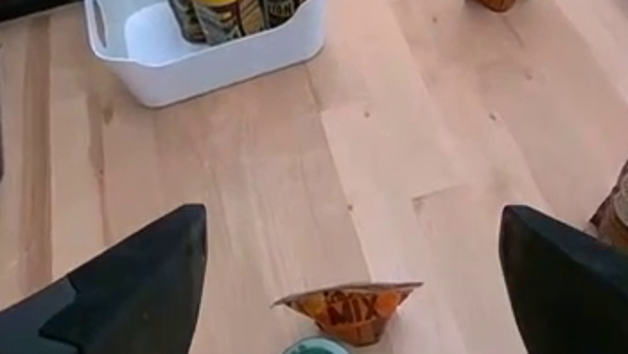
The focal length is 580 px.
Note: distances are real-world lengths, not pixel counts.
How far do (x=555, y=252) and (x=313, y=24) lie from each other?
16.21 inches

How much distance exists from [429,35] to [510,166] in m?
0.143

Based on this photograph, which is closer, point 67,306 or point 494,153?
point 67,306

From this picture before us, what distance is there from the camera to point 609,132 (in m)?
0.456

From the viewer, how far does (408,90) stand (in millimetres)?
492

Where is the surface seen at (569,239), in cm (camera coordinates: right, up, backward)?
(3.9, -0.9, -9.1)

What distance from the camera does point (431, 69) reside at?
500mm

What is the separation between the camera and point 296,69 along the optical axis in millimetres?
513

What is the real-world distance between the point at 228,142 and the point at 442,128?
0.176m

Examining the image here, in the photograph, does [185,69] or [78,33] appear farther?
[78,33]

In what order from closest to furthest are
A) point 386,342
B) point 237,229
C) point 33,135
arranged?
point 386,342
point 237,229
point 33,135

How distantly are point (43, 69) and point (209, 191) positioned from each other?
22.4cm

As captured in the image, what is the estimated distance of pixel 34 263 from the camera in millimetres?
455

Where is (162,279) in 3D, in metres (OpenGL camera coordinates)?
(-0.021, -0.014, -0.081)

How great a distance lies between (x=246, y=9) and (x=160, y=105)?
119 millimetres

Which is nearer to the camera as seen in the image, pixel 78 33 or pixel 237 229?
pixel 237 229

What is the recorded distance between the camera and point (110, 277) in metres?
0.075

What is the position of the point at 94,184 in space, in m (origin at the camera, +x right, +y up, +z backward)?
(-0.184, -0.005, -0.482)

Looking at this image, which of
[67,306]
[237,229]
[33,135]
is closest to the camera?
[67,306]

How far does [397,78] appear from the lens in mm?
499

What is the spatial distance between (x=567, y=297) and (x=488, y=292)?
1.124ft

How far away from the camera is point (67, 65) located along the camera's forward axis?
1.782 feet

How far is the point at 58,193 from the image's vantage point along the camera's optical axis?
48.2 centimetres
